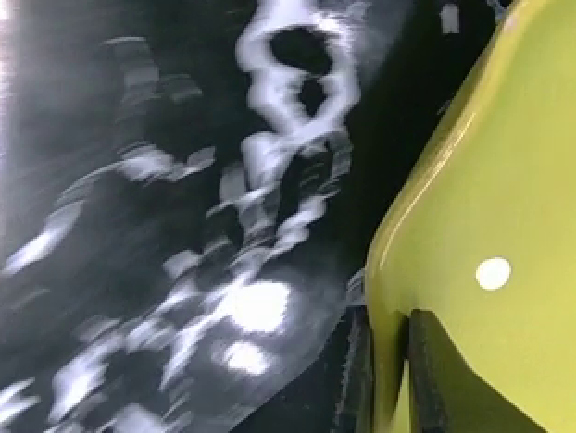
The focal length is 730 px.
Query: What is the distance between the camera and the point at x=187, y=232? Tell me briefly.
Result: Around 18.0 cm.
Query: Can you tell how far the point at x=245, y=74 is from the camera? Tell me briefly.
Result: The depth is 16.9 cm.
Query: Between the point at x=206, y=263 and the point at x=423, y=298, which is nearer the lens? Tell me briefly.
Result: The point at x=423, y=298 is the nearer one.
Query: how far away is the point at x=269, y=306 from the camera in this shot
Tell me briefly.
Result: The depth is 18.6 cm.
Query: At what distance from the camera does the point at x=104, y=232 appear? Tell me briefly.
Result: Close to 17.9 cm.
